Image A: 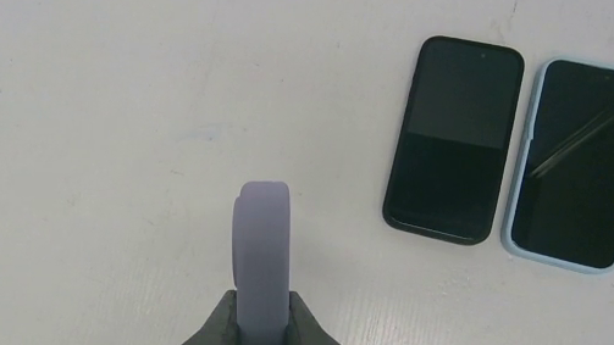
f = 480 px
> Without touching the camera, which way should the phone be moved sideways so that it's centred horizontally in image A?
Left.
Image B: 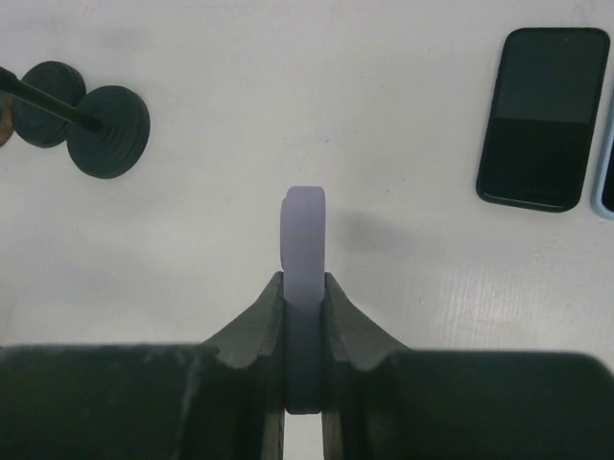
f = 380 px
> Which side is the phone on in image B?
Right.
